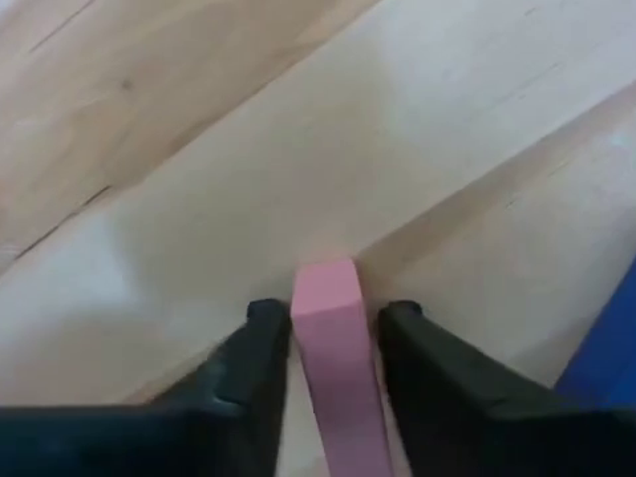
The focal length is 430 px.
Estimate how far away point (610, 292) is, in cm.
10.3
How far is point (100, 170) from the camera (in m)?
0.10
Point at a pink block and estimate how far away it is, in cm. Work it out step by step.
Location: (328, 311)
Edges: (307, 380), (373, 366)
Apparent size = sqrt((373 - 307)**2 + (380 - 366)**2) = 67 px
Real size ~ 1.4 cm
Distance from the camera = focal length * real size / apparent size = 430 * 1.4 / 67 = 9.0 cm
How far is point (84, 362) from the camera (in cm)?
11.4
